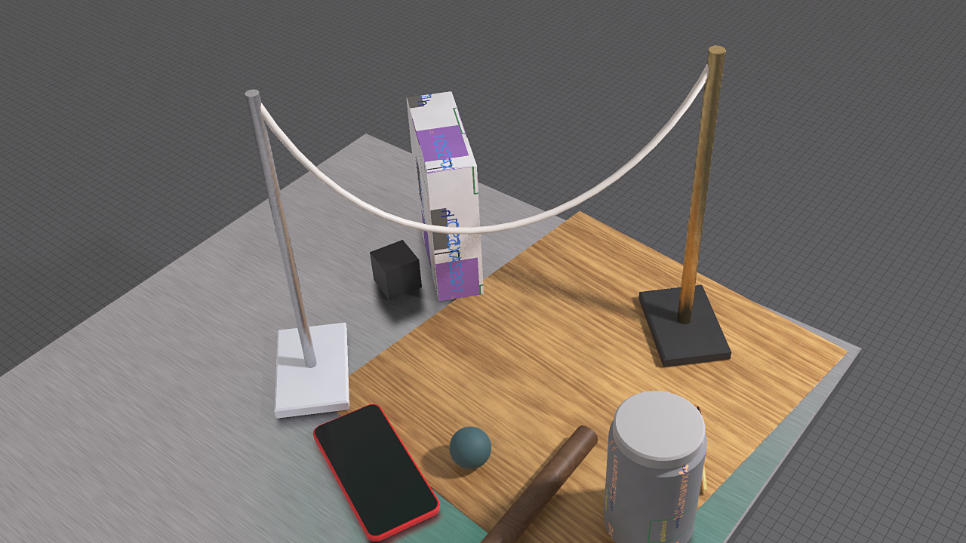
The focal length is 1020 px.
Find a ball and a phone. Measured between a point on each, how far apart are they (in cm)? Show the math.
Ball: pixel (470, 447), depth ≈ 100.7 cm
Phone: pixel (376, 472), depth ≈ 102.6 cm
Difference in the image plane ≈ 10.0 cm
Depth difference = 102.6 - 100.7 = 1.9 cm
Distance = √(difference in the image plane² + depth difference²) = √(10.0² + 1.9²) = 10.2 cm
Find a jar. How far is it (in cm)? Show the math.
Location: (653, 469)
Edges: (607, 464), (703, 470)
Apparent size = √((703 - 607)² + (470 - 464)²) = 96 px
Actual size ≈ 8.2 cm
Depth = focal length × actual size / apparent size = 1020 × 8.2 / 96 = 87.1 cm
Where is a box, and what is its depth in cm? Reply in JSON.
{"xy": [446, 194], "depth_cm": 112.5}
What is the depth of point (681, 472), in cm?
86.5
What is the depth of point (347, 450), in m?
1.049
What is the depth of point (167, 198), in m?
2.553
